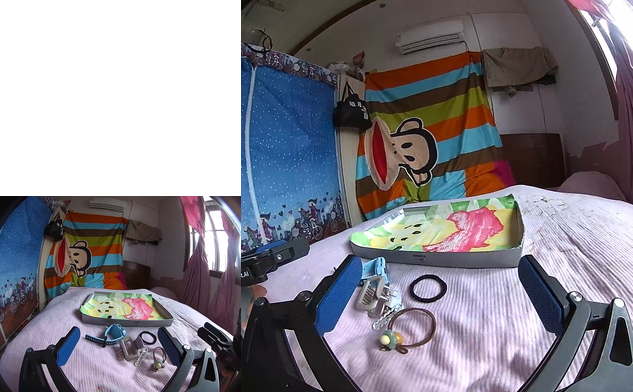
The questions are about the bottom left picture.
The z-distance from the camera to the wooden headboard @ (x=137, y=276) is 1795 mm.
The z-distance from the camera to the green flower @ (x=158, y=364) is 163 mm.
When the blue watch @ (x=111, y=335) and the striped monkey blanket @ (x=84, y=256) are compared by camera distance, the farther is the striped monkey blanket.
